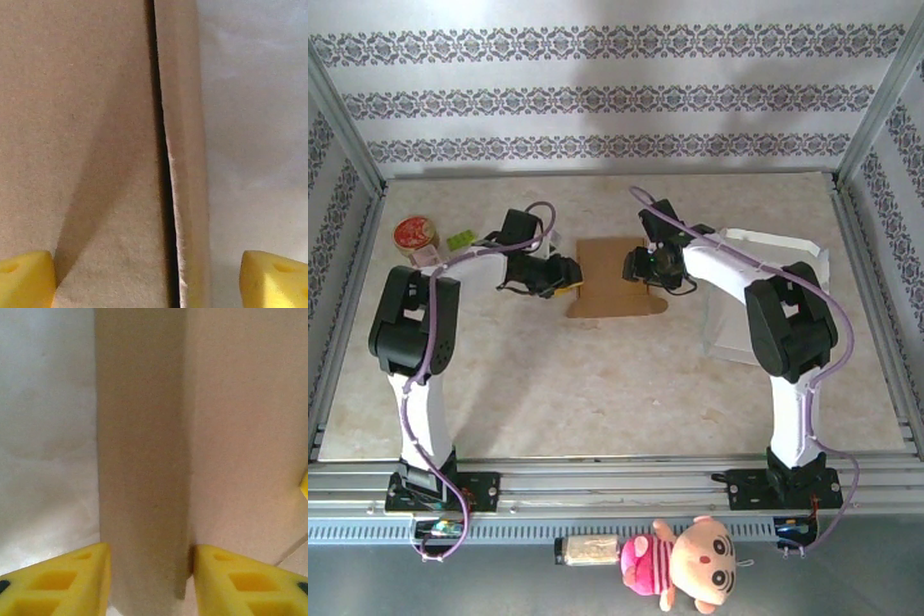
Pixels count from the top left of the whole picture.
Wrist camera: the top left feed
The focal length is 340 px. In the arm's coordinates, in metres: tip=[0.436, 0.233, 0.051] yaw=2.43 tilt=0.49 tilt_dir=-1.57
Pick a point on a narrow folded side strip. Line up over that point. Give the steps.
Narrow folded side strip: pixel (179, 103)
Going straight down, the gripper lands at: (148, 268)
Gap right in the image ≈ 0.011 m
Gap up in the image ≈ 0.045 m
Image right, in the arm's axes = (cos(yaw), sin(yaw)) = (cos(2.43), sin(2.43)) = (-0.757, 0.653)
Image up, in the arm's axes = (-sin(yaw), cos(yaw)) = (-0.653, -0.757)
Move = gap right × image right + gap up × image up = 0.011 × (-0.757, 0.653) + 0.045 × (-0.653, -0.757) = (-0.038, -0.027) m
New position = tip + move = (0.436, 0.233) + (-0.038, -0.027) = (0.398, 0.206) m
Distance to move = √((-0.038)² + (-0.027)²) = 0.047 m
Lined up before moving (within 0.02 m)? 0.047 ≥ 0.02, so no
